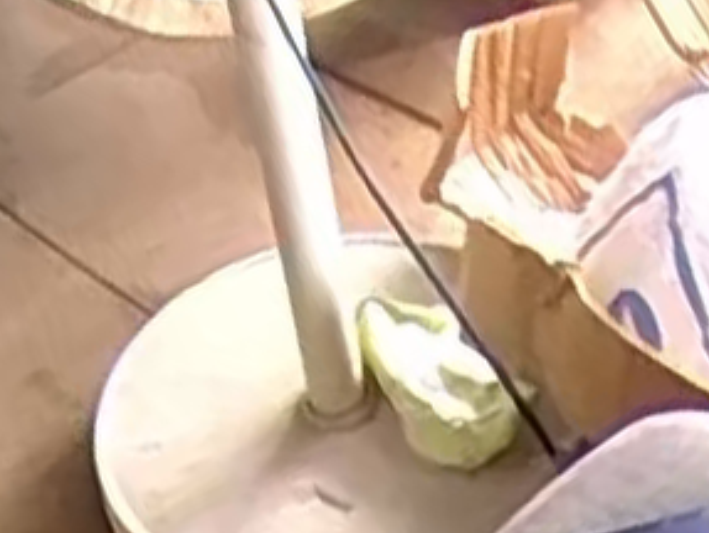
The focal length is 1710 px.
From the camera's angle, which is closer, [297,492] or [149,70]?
[297,492]

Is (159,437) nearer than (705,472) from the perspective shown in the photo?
No

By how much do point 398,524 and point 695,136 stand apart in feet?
1.009

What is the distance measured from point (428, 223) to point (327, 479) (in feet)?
0.760

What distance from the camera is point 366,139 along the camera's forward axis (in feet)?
4.373

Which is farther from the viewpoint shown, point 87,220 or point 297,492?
point 87,220

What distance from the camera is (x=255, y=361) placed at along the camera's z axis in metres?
1.194

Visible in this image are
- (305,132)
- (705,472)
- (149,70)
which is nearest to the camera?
(705,472)

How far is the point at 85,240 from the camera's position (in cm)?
134.1

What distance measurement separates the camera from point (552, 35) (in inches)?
49.87

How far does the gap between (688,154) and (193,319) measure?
0.373 meters

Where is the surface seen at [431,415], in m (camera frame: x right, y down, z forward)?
(0.048, 0.093, 1.088)

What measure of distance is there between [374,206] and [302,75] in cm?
15.6

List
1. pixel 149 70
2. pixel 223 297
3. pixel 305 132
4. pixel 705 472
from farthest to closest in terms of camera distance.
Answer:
pixel 149 70 > pixel 223 297 > pixel 305 132 > pixel 705 472

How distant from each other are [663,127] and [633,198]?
0.060m

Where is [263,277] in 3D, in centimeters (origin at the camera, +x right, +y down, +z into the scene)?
(-6.7, 0.8, 125.6)

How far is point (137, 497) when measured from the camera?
108.7cm

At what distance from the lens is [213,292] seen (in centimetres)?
124.8

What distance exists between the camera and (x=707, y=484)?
0.821 metres

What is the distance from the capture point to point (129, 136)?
142.2cm

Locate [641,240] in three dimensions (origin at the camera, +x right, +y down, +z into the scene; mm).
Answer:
(190, -17, 1135)

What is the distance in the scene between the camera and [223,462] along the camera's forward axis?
1.118 meters

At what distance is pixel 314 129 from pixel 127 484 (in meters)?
0.254
